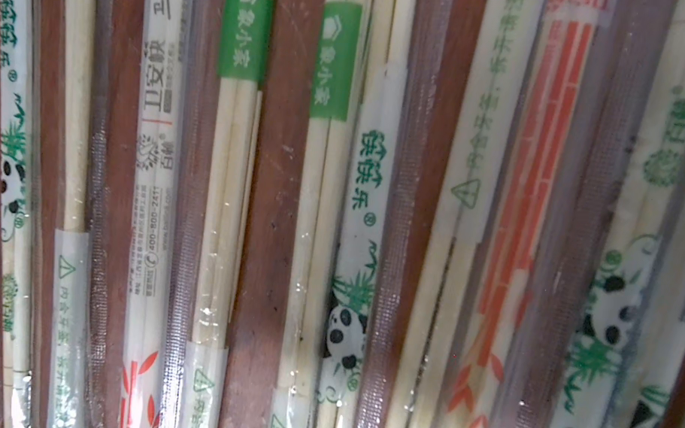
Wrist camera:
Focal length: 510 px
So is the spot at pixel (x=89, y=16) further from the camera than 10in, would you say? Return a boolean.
False
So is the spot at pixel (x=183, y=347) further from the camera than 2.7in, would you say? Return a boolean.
True
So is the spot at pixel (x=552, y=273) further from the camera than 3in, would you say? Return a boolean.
True
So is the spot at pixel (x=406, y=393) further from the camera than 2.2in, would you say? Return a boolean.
True
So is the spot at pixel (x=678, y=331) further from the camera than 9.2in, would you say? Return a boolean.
False
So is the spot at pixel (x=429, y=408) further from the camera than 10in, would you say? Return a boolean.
False
